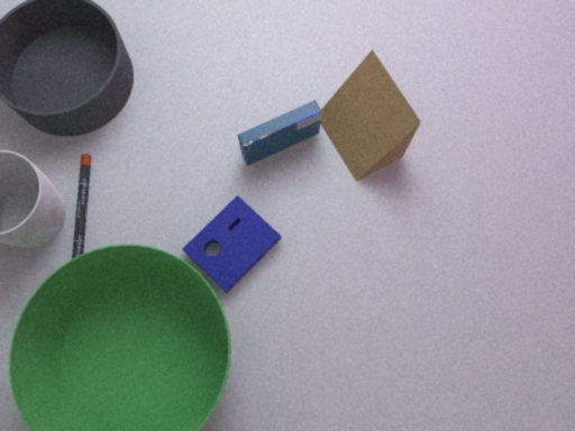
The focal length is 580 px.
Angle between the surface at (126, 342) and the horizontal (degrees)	0
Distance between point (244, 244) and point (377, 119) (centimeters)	17
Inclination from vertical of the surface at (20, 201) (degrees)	90
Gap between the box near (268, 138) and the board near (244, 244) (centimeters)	3
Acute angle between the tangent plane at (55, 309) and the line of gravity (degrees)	12
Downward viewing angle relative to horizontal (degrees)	74
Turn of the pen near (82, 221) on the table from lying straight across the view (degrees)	89
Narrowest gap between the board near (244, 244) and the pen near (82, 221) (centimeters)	9
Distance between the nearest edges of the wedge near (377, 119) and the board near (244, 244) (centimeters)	9
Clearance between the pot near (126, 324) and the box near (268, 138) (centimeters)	12
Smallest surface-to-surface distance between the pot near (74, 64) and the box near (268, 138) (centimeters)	13
